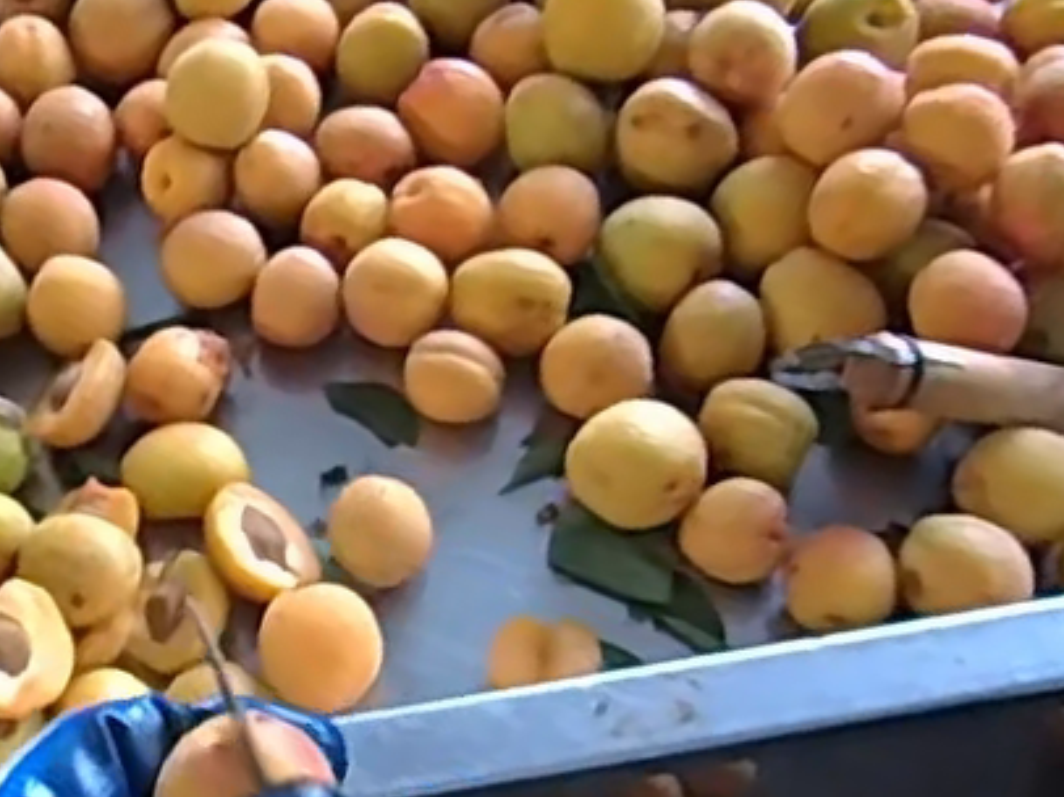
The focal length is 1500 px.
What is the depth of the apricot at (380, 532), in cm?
50.6
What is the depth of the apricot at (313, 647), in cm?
48.3
